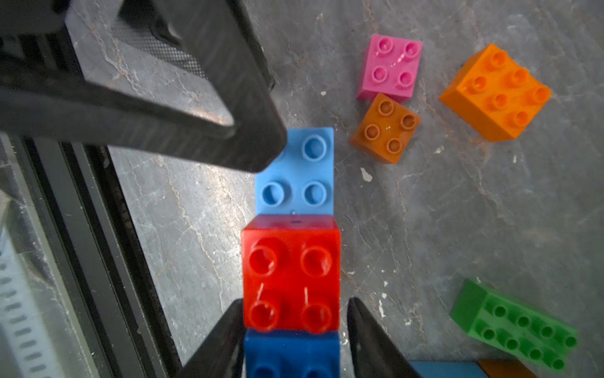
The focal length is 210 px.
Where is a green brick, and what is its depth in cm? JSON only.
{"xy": [513, 327], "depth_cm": 14.1}
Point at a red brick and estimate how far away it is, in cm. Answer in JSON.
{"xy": [291, 272], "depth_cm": 7.3}
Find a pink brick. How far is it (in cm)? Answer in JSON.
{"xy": [388, 68], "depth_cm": 13.2}
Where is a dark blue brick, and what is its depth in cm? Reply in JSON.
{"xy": [291, 353], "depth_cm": 7.2}
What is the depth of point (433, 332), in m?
0.164
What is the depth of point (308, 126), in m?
0.157
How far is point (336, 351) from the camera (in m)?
0.072
